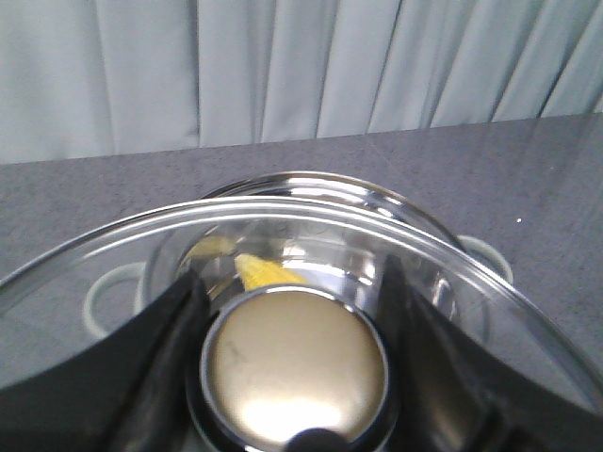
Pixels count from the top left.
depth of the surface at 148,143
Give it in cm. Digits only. 65.7
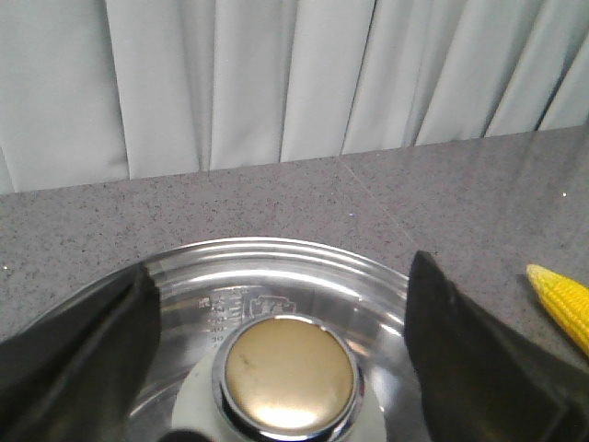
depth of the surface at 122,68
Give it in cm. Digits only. 43.6
